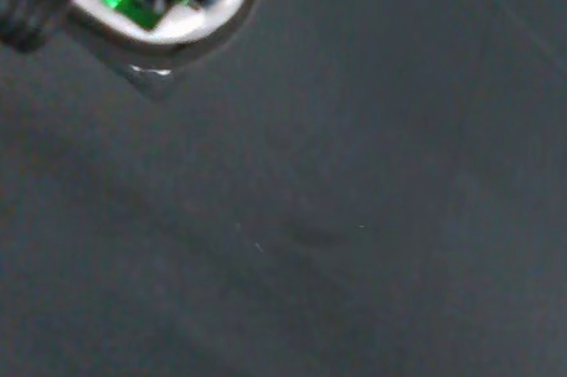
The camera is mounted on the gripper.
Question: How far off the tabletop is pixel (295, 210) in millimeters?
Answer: 0 millimeters

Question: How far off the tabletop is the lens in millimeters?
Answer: 278 millimeters

